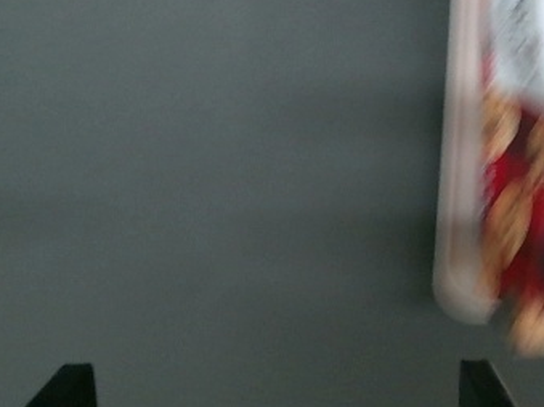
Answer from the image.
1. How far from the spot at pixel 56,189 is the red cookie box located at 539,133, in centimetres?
31.8 centimetres
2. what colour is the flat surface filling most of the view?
Dark grey
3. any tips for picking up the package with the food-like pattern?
Centre the gripper over it first, then squeeze gently
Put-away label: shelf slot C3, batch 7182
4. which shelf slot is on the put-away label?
C3
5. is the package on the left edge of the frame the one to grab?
No package there, it's at the right edge
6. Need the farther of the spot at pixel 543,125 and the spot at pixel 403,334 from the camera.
the spot at pixel 403,334
